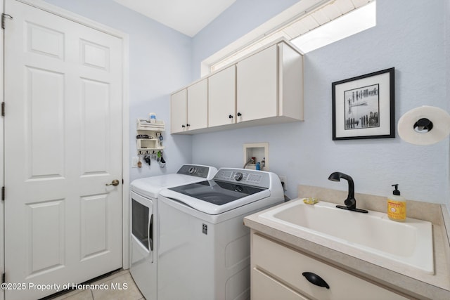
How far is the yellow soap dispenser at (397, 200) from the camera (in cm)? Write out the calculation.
Edge pixels: (396, 183), (396, 221)
Actual size ~ 19.7 cm
Apparent size = 221 - 183 = 38 px
Focal length ~ 190 px
Distance from the camera = focal length * actual size / apparent size = 190 * 19.7 / 38 = 98.5 cm
